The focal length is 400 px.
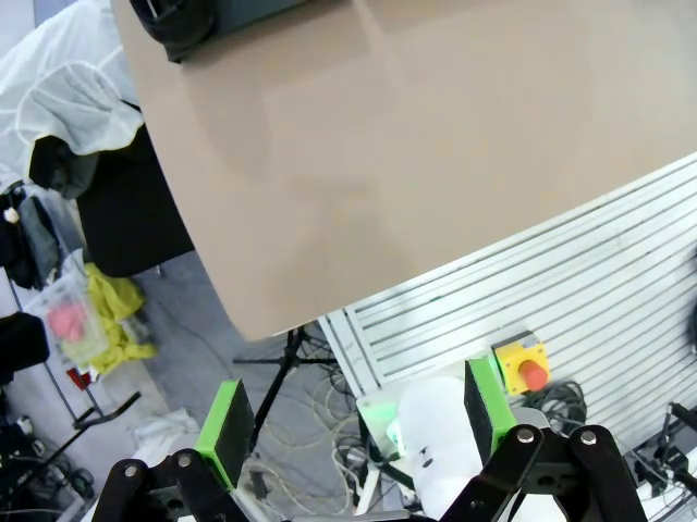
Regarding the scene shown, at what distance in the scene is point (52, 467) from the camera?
1.68 m

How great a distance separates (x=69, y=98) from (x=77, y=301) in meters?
0.85

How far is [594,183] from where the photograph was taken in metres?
0.43

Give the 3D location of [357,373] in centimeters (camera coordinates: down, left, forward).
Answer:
(17.6, -0.7, 63.8)

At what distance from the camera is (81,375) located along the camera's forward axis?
1.37 m

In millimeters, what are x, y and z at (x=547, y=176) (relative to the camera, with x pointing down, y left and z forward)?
(-111, -237, 436)

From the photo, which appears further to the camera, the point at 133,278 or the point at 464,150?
the point at 133,278

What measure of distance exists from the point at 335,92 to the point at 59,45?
64.5 centimetres

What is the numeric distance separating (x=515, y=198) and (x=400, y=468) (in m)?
0.48

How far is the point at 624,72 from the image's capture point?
403 millimetres

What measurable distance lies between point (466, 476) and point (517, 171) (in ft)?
1.20

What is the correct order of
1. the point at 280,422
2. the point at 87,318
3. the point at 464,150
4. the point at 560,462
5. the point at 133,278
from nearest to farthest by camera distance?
the point at 560,462, the point at 464,150, the point at 87,318, the point at 133,278, the point at 280,422

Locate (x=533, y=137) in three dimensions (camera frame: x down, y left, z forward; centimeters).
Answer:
(-15.7, -21.7, 42.8)

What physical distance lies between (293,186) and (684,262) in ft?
2.43

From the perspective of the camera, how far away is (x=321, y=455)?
5.094ft

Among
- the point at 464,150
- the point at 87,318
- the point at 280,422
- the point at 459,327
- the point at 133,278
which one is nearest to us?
the point at 464,150

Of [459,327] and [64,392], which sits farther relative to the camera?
[64,392]

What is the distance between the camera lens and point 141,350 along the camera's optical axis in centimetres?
132.3

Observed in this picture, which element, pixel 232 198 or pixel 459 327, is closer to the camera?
pixel 232 198

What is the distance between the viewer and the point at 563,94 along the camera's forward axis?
16.34 inches

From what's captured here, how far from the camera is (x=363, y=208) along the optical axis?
451mm

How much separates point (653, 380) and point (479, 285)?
476mm

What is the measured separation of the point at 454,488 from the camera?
0.40 metres
